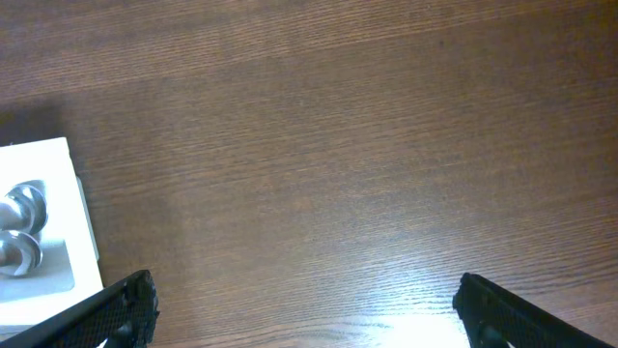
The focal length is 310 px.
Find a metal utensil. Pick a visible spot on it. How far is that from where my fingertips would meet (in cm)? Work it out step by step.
Where the fingertips would meet: pixel (305, 287), depth ~ 9.5 cm
Metal utensil: pixel (20, 249), depth ~ 24.8 cm
Forward = object depth - fingertip depth = 24.8 - 9.5 = 15.3 cm
Right of the fingertips ~ -22.8 cm
Down from the fingertips ~ 2.7 cm
Total distance = sqrt(forward**2 + right**2 + down**2) = sqrt(15.3**2 + (-22.8)**2 + 2.7**2) = 27.6 cm
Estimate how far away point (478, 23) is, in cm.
29.4
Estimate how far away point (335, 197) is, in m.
0.29
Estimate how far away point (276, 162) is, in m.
0.29
